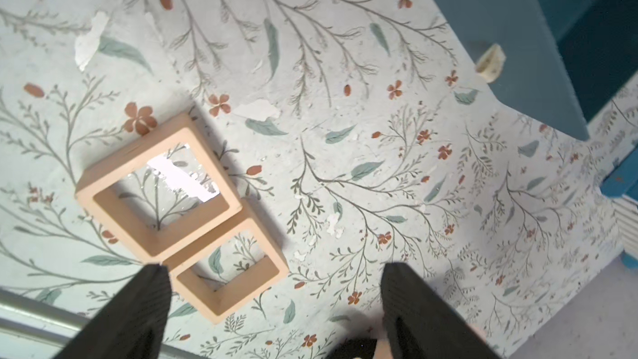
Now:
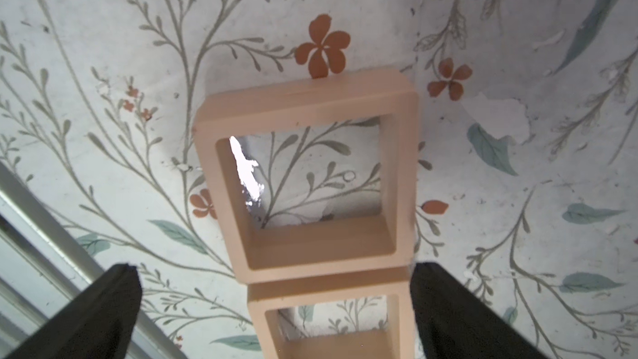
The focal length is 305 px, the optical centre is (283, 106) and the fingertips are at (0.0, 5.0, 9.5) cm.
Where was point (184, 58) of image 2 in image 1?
[58, 158]
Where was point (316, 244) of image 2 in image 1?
[190, 223]
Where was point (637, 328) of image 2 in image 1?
[409, 180]
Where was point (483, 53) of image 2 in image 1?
[228, 85]
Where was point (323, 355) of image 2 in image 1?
[236, 287]
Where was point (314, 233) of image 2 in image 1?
[189, 218]
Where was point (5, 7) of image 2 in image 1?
out of view
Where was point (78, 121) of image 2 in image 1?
[3, 223]
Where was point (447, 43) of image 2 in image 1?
[206, 88]
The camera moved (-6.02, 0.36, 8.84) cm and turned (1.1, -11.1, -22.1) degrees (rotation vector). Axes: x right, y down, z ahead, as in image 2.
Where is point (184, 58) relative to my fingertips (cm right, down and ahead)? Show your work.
Same point in image 1: (58, 158)
Lens distortion: small
Corrected for the turn = (58, 158) rotated by (-1.1, 11.1, 22.1) degrees = (134, 89)
Shift in x = 134 − 184 = -50 px
Pixels from centre = 134 − 283 = -149 px
Depth = (focal length × move right − pixels from centre × move ahead) ÷ shift = (305 × (-6.02) − (-149) × 8.84) ÷ (-50) = (-1836.1 − (-1317.16)) ÷ (-50) = -518.94 ÷ (-50) = 10.4 cm
Right of the camera = (x − centre x) × depth ÷ focal length = (184 − 283) × 10.4 ÷ 305 = -3.4 cm
Down from the camera = (y − centre y) × depth ÷ focal length = (58 − 106) × 10.4 ÷ 305 = -1.6 cm
From the fingertips = (right, down, depth) − fingertips = (-3.4, -1.6, 10.4) − (0.0, 5.0, 9.5) = (-3.4, -6.6, 0.9) cm
Between the fingers? no
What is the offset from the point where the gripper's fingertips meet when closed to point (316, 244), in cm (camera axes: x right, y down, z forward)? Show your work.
Same point in image 1: (190, 223)
Lens distortion: small
Corrected for the turn = (190, 223) rotated by (-1.1, 11.1, 22.1) degrees = (214, 193)
Shift in x = 214 − 316 = -102 px
Pixels from centre = 214 − 283 = -69 px
Depth = (focal length × move right − pixels from centre × move ahead) ÷ shift = (305 × (-6.02) − (-69) × 8.84) ÷ (-102) = (-1836.1 − (-609.96)) ÷ (-102) = -1226.14 ÷ (-102) = 12.0 cm
Right of the camera ≈ 1.3 cm
Down from the camera ≈ 5.1 cm
From the fingertips = (right, down, depth) − fingertips = (1.3, 5.1, 12.0) − (0.0, 5.0, 9.5) = (1.3, 0.1, 2.5) cm
Between the fingers? no
